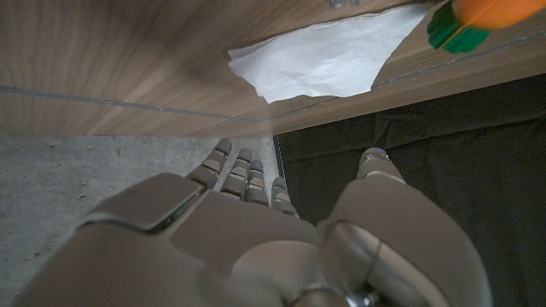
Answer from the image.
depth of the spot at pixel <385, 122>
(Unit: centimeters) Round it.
Roughly 52 cm
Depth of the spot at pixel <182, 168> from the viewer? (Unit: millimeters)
Roughly 510 mm
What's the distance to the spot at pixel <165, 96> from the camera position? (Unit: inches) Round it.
Roughly 9 in
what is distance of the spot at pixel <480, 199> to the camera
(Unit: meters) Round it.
Roughly 0.41 m
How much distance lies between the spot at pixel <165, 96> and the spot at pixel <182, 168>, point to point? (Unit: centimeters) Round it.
Roughly 32 cm
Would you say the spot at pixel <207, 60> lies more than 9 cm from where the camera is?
Yes
